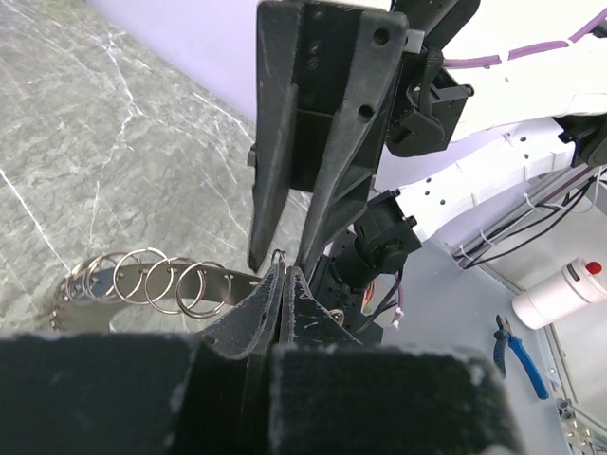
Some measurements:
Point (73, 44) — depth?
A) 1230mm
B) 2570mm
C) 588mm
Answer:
C
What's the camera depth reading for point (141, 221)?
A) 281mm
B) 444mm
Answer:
B
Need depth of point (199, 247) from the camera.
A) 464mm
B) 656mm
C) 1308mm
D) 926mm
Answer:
A
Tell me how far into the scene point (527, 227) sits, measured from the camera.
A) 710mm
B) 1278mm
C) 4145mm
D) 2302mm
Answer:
A
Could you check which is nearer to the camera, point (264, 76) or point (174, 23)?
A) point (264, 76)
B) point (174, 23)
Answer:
A
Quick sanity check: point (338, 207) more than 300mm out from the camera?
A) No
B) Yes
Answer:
A
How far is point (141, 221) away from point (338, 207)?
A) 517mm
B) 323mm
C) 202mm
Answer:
B
